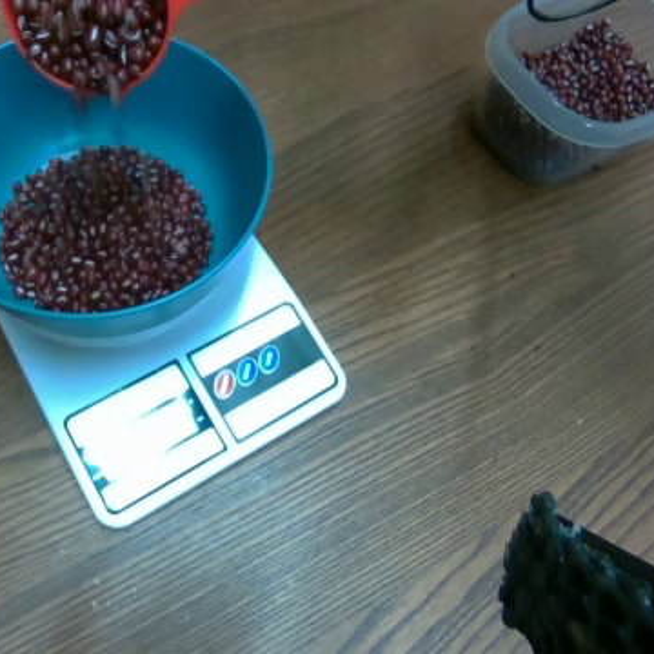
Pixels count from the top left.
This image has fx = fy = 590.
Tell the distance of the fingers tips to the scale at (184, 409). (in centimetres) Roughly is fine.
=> 22 cm.
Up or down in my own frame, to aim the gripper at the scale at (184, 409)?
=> Down.
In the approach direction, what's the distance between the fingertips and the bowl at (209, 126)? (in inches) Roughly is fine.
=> 11 in.
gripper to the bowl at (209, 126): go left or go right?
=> Left.
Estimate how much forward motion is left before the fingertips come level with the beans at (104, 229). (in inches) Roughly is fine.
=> 9 in.
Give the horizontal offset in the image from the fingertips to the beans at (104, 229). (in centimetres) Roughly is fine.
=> 7 cm left.
